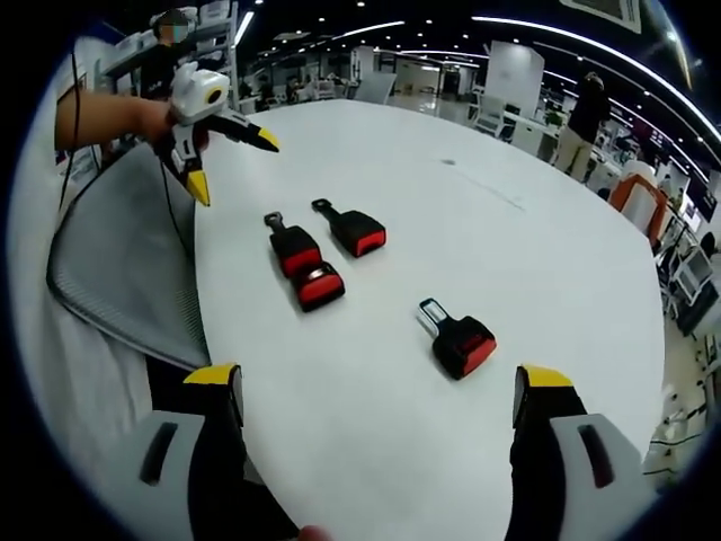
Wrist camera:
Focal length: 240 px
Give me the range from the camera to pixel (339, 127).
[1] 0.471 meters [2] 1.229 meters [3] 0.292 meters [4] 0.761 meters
4
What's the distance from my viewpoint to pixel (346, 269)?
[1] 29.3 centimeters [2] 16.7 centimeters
1
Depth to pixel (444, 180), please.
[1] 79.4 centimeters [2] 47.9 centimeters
2
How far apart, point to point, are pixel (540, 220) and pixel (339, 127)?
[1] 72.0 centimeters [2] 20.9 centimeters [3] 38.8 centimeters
1
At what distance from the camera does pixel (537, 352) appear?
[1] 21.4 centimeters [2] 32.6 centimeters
1
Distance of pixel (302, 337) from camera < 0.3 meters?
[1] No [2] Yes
2
